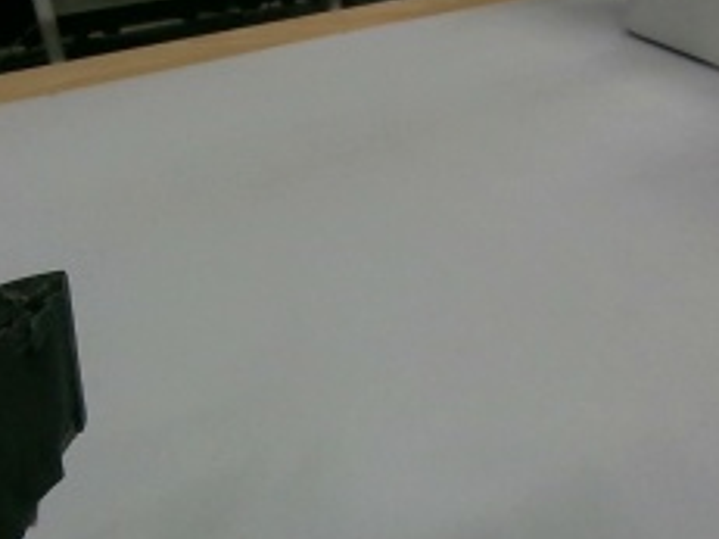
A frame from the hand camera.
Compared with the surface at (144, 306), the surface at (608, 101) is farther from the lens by 15.3 cm.
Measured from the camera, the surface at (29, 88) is 43.2 cm away.
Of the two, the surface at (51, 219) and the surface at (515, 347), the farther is the surface at (51, 219).
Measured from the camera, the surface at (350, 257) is 27.5 cm away.
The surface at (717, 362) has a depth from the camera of 23.5 cm.
